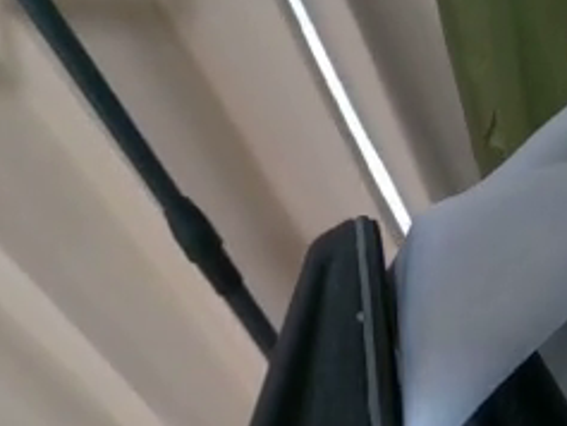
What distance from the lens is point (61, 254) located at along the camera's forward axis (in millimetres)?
831

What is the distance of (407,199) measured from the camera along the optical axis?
84.5 cm

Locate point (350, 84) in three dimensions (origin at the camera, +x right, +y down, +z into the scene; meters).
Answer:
(0.065, -0.121, 0.756)

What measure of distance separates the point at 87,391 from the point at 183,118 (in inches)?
15.97

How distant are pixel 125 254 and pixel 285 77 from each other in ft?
0.91

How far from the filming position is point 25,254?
32.36 inches

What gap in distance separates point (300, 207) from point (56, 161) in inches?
10.02

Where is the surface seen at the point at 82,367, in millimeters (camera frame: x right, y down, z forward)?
(-241, 187, 945)

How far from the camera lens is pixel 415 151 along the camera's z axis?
81.5cm

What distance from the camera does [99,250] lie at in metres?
0.85

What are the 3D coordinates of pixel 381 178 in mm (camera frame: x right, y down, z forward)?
(104, -36, 822)

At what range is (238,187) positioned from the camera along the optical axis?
82.9cm

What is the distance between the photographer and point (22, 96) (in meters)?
0.71

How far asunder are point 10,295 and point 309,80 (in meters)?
0.40

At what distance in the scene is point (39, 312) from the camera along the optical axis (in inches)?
34.54

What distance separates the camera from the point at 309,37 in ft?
2.34
